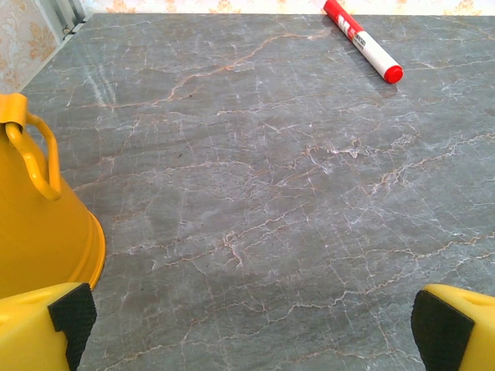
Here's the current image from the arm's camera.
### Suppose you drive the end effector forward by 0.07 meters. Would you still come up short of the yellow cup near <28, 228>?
no

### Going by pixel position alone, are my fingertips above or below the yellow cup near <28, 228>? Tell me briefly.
In the photo, the fingertips are below the yellow cup near <28, 228>.

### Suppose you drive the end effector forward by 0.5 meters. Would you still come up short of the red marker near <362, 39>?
no

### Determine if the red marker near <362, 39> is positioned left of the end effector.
no

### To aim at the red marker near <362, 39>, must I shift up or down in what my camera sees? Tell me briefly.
Up, in the camera frame.

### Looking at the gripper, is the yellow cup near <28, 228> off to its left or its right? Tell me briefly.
Looks like left.

